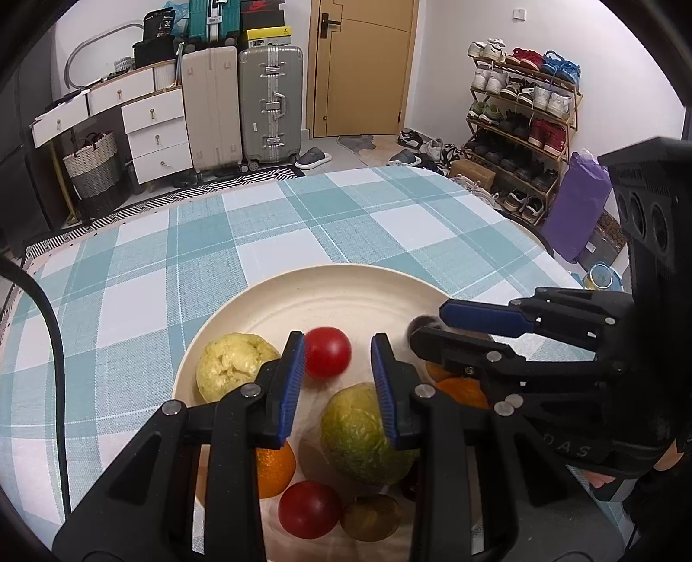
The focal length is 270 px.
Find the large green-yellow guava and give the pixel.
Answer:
(359, 437)

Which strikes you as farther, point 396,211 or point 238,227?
point 396,211

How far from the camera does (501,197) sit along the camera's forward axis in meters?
1.475

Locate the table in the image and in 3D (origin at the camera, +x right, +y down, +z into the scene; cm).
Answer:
(303, 225), at (-4.2, -5.4, 30.9)

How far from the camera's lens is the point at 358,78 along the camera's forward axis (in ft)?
6.002

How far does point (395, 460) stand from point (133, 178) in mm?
1915

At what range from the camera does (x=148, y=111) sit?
995 mm

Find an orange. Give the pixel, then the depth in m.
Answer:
[275,471], 0.098 m

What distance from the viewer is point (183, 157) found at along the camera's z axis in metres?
1.301

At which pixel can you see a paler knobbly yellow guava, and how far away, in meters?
(234, 368), 0.116 meters

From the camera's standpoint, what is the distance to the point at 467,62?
1.413 m

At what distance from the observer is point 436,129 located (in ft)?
6.678

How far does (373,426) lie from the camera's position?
4.03 inches

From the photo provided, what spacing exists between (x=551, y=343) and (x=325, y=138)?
7.479 ft

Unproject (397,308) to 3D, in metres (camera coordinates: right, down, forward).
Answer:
(0.045, 0.029, 0.202)

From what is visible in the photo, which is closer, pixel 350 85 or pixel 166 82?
pixel 166 82

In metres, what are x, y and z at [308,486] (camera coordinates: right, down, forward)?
(-0.015, 0.109, 0.101)

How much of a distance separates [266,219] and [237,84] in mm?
1366

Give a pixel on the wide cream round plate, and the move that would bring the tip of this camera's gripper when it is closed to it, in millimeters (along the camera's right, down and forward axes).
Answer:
(329, 281), offset (-7, -27, 75)

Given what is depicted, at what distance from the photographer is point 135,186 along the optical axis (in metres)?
1.305

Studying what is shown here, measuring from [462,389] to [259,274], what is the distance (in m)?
0.198

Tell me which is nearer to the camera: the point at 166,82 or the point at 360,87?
the point at 166,82
